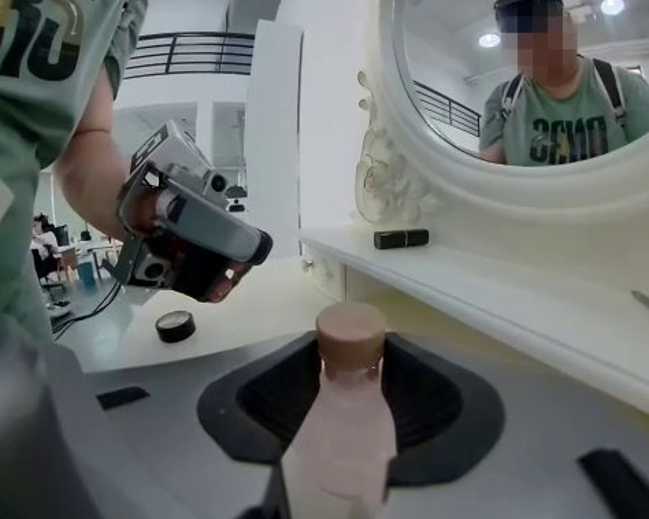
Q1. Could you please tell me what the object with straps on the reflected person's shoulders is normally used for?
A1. Carrying belongings on the back

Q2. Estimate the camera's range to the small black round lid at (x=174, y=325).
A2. About 8.9 in from the camera.

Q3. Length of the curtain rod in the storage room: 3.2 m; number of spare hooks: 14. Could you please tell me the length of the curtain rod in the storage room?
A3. 3.2 m

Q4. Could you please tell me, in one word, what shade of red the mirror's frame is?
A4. White

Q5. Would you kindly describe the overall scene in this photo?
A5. A bottle with a rounded cap stands in the foreground, in front of a pale vanity-style table with a shelf and a decorative mirror. A person on the left holds a grey and black handheld device, and their reflection appears in the mirror. Behind them is a bright indoor space with white walls and a dark railing on an upper level.

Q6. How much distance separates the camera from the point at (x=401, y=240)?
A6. I'd say 9.5 in.

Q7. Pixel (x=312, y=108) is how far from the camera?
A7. Roughly 27.5 in from the viewpoint.

